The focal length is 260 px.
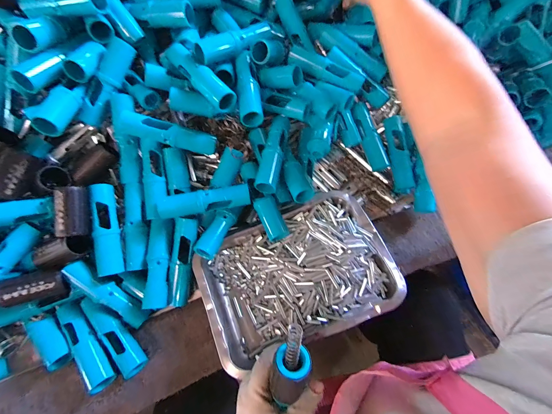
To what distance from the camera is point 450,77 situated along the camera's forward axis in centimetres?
25.7

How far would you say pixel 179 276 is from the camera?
34.7 cm

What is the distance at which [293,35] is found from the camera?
16.45 inches

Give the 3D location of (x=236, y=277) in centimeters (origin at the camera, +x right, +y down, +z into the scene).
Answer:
(-5.6, 10.1, 36.8)

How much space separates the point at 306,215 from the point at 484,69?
256 millimetres

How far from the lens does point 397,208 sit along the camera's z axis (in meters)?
0.43

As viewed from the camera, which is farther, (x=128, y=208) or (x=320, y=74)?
(x=320, y=74)

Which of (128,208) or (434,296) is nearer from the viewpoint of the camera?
(128,208)

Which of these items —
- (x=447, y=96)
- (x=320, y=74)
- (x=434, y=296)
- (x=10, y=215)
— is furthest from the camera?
(x=434, y=296)

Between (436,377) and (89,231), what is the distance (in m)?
0.42

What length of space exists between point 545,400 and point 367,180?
329 mm

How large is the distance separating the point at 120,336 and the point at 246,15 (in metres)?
0.51

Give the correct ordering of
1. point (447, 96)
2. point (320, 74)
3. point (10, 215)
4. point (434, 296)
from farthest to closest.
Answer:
point (434, 296) > point (320, 74) > point (10, 215) > point (447, 96)

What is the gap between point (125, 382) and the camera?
323 millimetres

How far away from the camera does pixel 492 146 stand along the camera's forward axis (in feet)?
0.75

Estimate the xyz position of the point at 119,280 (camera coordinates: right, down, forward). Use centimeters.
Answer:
(-21.5, 10.0, 35.1)

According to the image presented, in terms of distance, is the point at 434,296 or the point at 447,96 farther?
the point at 434,296

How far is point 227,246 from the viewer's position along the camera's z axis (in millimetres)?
379

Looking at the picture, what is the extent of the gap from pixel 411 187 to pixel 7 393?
61.5 cm

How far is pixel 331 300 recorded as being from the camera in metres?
0.34

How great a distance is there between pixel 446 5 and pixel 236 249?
0.55m

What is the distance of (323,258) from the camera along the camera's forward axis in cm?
35.2

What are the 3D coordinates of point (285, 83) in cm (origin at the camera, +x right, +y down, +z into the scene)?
(1.3, -17.5, 36.4)
